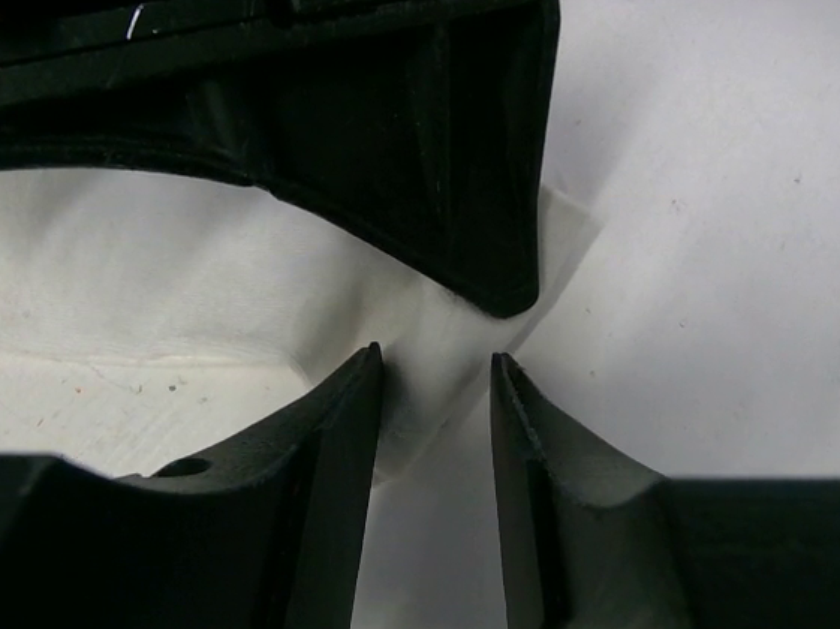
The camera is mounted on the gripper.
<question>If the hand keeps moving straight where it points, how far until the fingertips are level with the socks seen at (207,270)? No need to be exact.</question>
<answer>Approx. 4 cm.</answer>
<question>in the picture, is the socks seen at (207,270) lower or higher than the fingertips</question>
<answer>Higher.</answer>
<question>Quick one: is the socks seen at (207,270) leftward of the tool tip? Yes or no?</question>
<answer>Yes.</answer>
